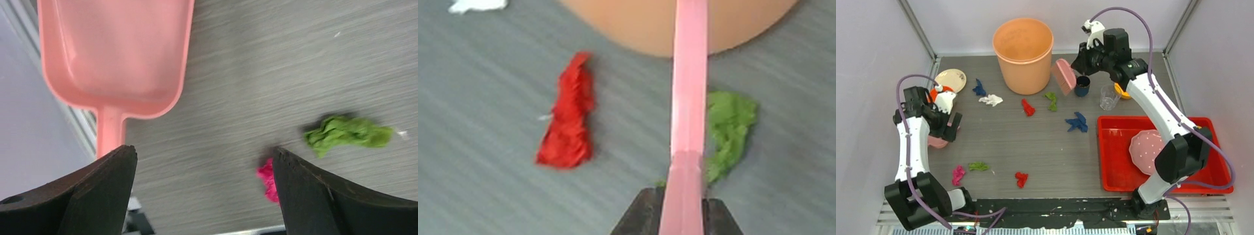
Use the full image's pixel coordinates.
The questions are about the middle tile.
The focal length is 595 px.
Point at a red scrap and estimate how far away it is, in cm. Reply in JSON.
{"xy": [567, 111], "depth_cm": 44.0}
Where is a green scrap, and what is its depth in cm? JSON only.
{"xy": [729, 126], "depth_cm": 41.7}
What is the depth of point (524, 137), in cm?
46.0
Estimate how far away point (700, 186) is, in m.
0.133
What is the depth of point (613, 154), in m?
0.441
